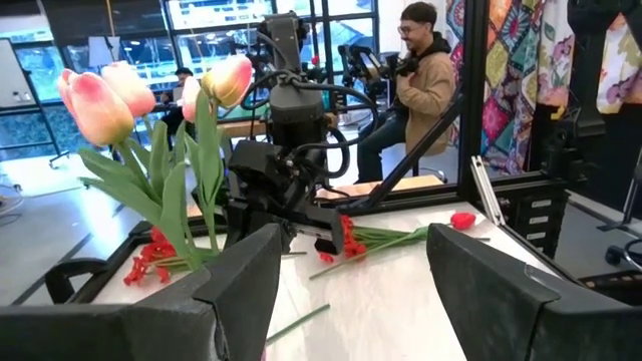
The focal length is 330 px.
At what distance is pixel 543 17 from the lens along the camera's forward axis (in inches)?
87.27

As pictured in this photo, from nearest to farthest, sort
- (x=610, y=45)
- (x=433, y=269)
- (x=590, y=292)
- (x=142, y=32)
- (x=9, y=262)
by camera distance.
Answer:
1. (x=590, y=292)
2. (x=433, y=269)
3. (x=610, y=45)
4. (x=9, y=262)
5. (x=142, y=32)

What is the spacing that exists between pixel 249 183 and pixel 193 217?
0.440m

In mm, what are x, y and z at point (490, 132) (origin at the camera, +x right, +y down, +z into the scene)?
(1508, -462, 2942)

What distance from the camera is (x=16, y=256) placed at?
2.290 metres

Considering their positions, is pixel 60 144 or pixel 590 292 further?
pixel 60 144

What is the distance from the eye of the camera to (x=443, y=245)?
0.093m

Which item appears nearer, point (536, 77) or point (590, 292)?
point (590, 292)

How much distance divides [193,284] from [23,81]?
5344 millimetres

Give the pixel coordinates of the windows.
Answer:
[217,15]

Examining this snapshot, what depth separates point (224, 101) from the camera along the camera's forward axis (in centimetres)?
26.5

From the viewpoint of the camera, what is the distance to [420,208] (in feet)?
2.306

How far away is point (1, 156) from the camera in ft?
13.166

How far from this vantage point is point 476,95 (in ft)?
2.072

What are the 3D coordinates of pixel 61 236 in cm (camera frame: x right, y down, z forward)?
(-205.8, 41.2, 251.6)

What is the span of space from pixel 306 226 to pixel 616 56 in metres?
2.378

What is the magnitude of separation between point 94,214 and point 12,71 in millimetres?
2472

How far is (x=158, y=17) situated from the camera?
3.805 meters
